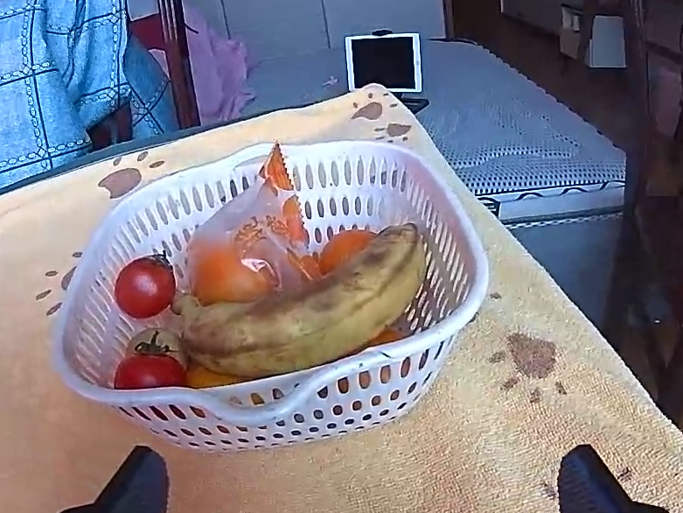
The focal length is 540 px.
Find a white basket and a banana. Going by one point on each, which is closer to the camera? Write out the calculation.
White basket: at (346, 182), depth ≈ 28.7 cm
Banana: at (303, 328), depth ≈ 18.8 cm
Depths: 18.8 < 28.7
Closer to the camera: banana
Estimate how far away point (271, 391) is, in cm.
16.3
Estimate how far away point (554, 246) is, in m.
1.112
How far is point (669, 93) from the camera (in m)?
2.073
